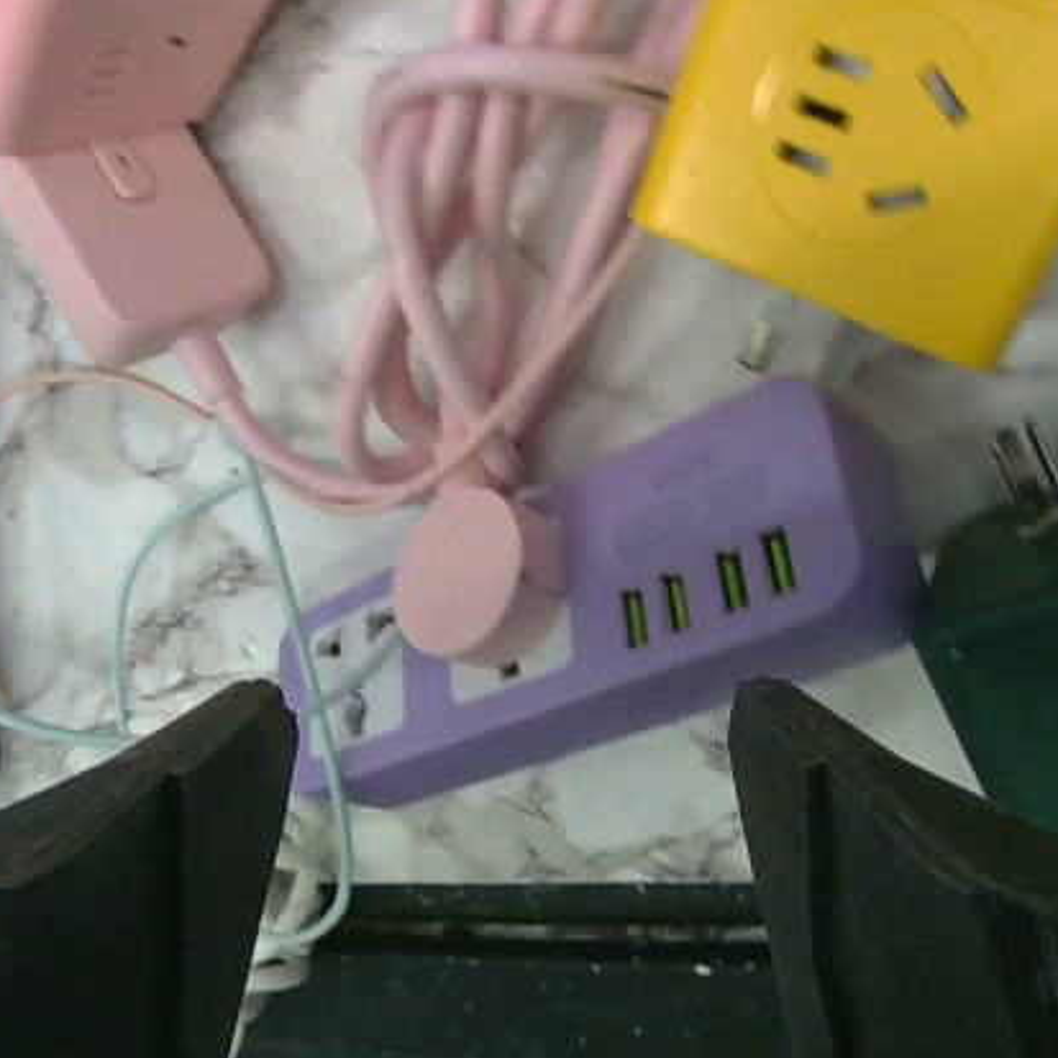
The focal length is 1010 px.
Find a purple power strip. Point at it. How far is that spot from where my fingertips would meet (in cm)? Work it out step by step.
Where the fingertips would meet: at (511, 704), depth ≈ 14.9 cm
Purple power strip: at (769, 482), depth ≈ 18.2 cm
Ahead = object depth − fingertip depth = 18.2 − 14.9 = 3.3 cm
Right of the fingertips ≈ 4.5 cm
Down from the fingertips ≈ -3.6 cm
Straight-line distance = √(ahead² + right² + down²) = √(3.3² + 4.5² + (-3.6)²) = 6.6 cm
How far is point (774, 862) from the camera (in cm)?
12.5
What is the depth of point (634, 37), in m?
0.200
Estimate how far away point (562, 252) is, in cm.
22.3
